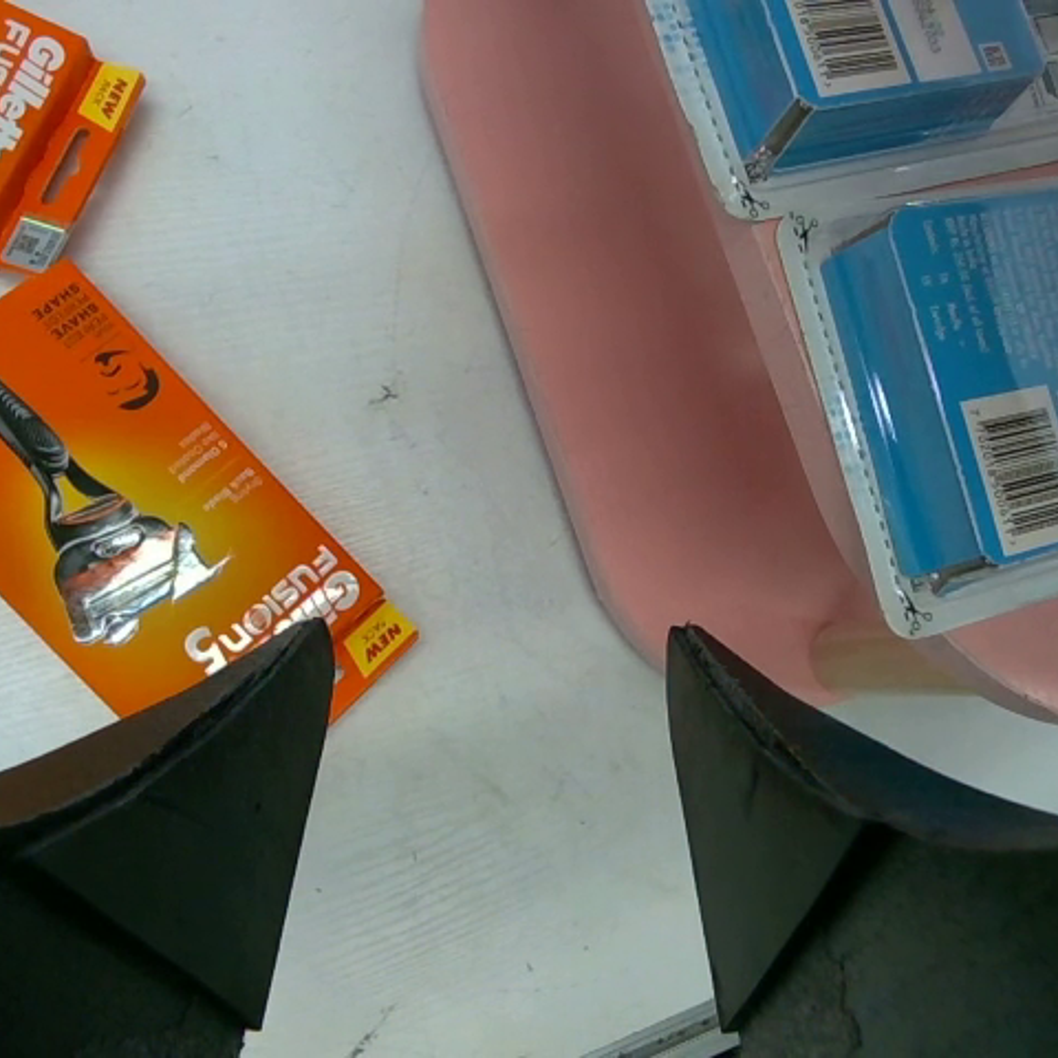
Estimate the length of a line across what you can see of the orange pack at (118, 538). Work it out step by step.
Physical size ≈ 9.8 cm
Opposite edges: (30, 623), (231, 431)
Apparent size = √((231 - 30)² + (623 - 431)²) = 278 px
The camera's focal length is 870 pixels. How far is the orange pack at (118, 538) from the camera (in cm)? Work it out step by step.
Depth = focal length × physical size / apparent size = 870 × 9.8 / 278 = 30.7 cm
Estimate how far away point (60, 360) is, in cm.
31.9
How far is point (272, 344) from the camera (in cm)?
36.2
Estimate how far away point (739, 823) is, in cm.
9.9
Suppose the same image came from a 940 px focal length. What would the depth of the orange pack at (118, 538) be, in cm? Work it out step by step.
Depth = focal length × physical size / apparent size = 940 × 9.8 / 278 = 33.1 cm
